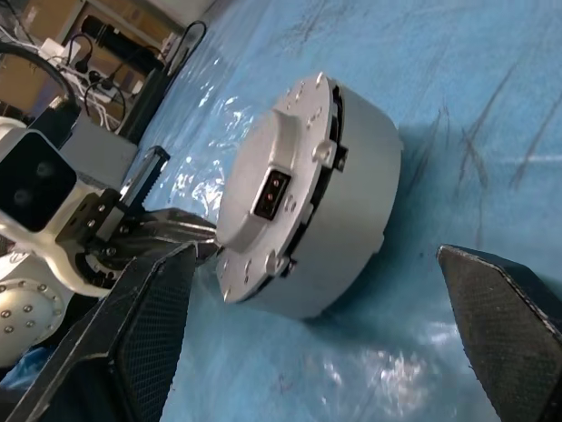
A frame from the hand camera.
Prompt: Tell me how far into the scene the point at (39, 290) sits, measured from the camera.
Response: about 10.3 inches

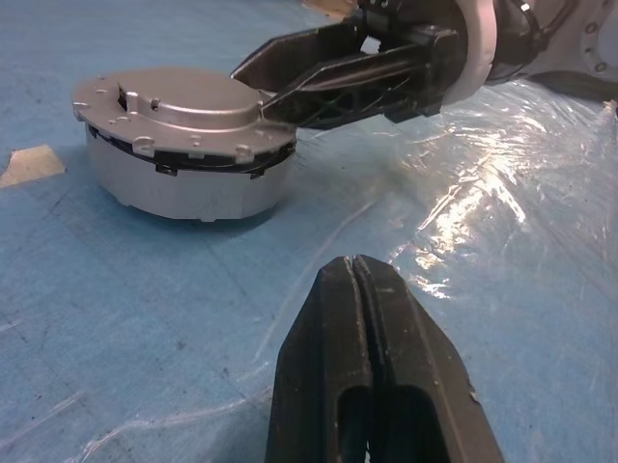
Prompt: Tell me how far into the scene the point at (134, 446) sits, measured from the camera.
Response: about 4.0 inches

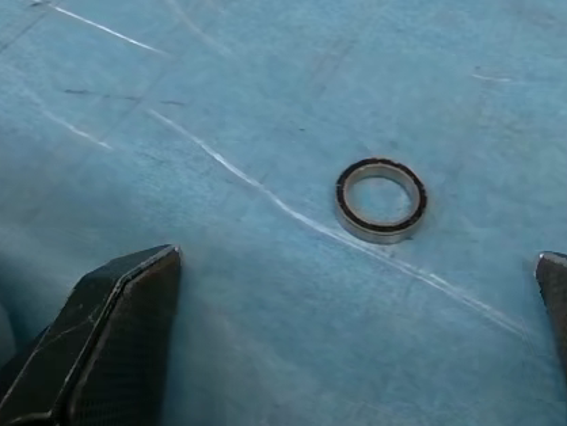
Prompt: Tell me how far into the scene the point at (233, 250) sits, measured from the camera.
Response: about 4.3 inches

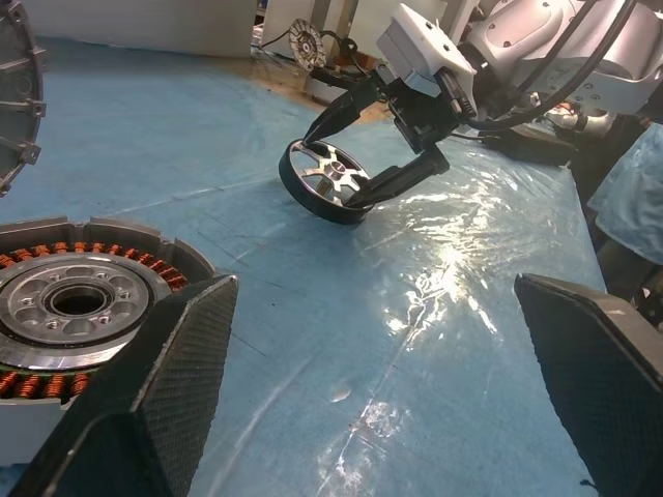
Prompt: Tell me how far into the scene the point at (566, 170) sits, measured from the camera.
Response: about 32.0 inches

